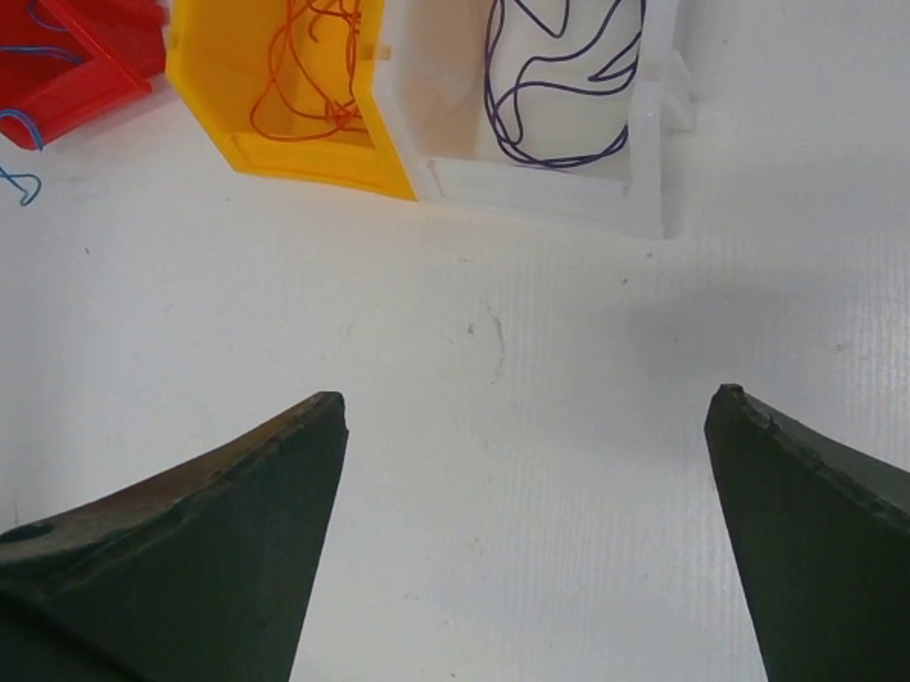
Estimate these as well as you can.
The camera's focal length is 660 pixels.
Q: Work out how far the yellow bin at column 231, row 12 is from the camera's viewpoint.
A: approximately 336 mm
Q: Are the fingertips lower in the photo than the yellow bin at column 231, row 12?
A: yes
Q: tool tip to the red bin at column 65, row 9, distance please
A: approximately 375 mm
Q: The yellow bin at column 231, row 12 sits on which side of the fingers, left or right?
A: left
